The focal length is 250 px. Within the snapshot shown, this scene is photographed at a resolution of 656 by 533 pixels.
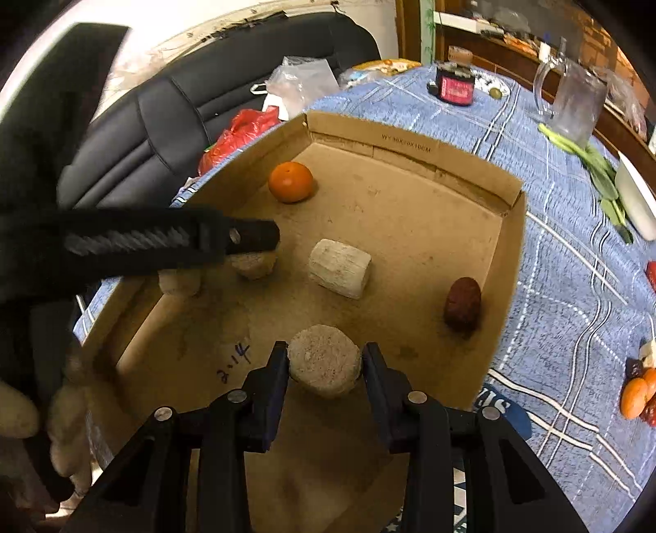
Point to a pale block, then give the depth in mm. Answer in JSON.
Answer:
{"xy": [340, 267], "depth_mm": 127}

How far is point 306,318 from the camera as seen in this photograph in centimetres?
14.3

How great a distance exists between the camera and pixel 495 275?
0.422 feet

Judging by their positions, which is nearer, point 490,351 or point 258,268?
point 490,351

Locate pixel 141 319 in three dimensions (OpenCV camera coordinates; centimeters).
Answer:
(-14.1, 2.8, 15.6)

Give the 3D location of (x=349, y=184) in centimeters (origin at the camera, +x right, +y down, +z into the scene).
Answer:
(2.1, -7.8, 18.8)

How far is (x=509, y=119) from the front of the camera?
0.743 ft

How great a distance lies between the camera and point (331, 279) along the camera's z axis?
0.422 feet

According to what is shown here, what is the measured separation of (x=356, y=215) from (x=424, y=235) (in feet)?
0.161

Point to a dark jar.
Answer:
(454,84)

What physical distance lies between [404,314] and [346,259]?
47mm

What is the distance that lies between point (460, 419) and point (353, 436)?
65mm

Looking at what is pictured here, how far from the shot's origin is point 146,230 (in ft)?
0.159

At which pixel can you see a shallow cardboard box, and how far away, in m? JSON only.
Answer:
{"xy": [410, 143], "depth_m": 0.167}

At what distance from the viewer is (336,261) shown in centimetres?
12.8

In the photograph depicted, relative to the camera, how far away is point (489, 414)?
0.061m

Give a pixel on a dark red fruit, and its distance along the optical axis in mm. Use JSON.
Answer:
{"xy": [463, 302], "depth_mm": 120}

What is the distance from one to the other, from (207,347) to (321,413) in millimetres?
80

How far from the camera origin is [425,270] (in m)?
0.148

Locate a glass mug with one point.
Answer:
(574,102)

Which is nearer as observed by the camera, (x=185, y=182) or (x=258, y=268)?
(x=258, y=268)

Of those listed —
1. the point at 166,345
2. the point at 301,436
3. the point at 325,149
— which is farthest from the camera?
the point at 325,149
